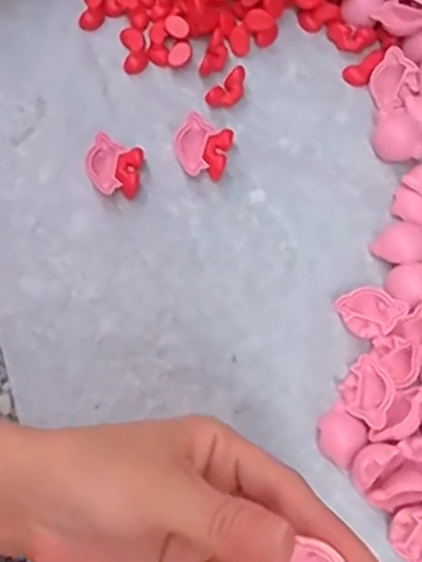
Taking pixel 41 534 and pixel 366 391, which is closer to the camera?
pixel 41 534

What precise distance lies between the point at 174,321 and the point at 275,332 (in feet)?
0.19

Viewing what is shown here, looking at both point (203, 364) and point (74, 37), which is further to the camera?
point (74, 37)

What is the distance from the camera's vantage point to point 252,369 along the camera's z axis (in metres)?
0.37

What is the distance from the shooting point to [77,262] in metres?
0.38

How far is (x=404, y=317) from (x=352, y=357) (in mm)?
37

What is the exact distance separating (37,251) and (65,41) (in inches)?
5.68

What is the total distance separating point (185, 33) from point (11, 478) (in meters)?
0.29

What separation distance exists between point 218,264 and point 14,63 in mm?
189

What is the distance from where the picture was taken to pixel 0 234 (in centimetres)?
37.9

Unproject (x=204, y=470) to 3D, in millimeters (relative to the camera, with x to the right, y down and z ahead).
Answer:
(-3, 74, 253)

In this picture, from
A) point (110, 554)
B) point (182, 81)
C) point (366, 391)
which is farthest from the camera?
point (182, 81)

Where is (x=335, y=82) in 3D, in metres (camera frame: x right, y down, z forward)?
(0.080, -0.129, 0.419)

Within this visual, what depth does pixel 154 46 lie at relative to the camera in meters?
0.41

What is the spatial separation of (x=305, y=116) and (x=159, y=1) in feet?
0.40

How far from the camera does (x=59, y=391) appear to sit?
358 millimetres

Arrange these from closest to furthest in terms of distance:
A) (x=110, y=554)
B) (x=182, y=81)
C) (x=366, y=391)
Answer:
(x=110, y=554) < (x=366, y=391) < (x=182, y=81)

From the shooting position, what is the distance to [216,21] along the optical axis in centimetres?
40.7

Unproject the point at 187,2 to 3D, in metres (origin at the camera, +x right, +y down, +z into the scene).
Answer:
(-0.015, -0.174, 0.394)

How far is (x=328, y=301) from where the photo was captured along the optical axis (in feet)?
1.25

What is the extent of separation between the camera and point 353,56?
0.42 metres

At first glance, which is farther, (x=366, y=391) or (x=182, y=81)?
(x=182, y=81)

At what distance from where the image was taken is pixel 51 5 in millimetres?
415
